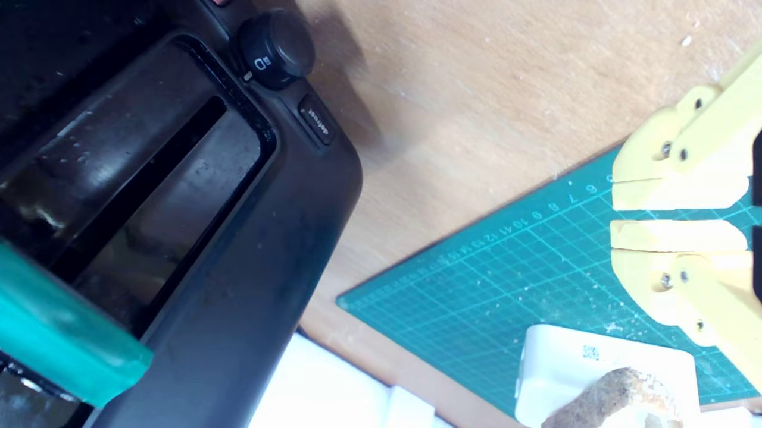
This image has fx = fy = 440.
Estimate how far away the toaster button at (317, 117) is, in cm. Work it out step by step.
True size ≈ 2.8 cm
Edges: (303, 98), (333, 138)
Size in pixels = sqrt((333 - 303)^2 + (138 - 98)^2) = 50 px
Depth = focal length * true size / size in pixels = 440 * 2.8 / 50 = 24.6 cm
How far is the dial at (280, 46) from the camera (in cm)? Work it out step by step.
True size ≈ 3.6 cm
Edges: (244, 65), (308, 33)
Size in pixels = sqrt((308 - 244)^2 + (65 - 33)^2) = 72 px
Depth = focal length * true size / size in pixels = 440 * 3.6 / 72 = 22.0 cm
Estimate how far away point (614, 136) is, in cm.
25.6
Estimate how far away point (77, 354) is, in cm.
11.9
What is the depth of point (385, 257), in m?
0.42
